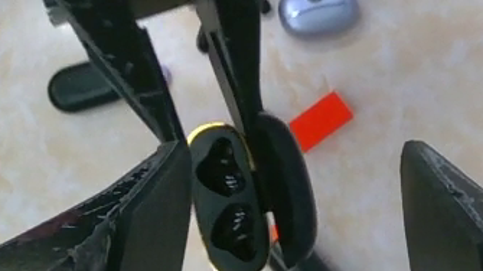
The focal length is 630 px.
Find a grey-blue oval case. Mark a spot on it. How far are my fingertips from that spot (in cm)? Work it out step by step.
Where the fingertips would meet: pixel (296, 154), depth ≈ 14.9 cm
Grey-blue oval case: pixel (319, 6), depth ≈ 49.4 cm
Forward = object depth - fingertip depth = 49.4 - 14.9 = 34.5 cm
Right of the fingertips ≈ 0.9 cm
Down from the fingertips ≈ -6.9 cm
Straight-line distance = √(forward² + right² + down²) = √(34.5² + 0.9² + (-6.9)²) = 35.2 cm
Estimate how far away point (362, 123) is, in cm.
49.9
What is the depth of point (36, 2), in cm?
53.4
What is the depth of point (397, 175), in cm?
48.9
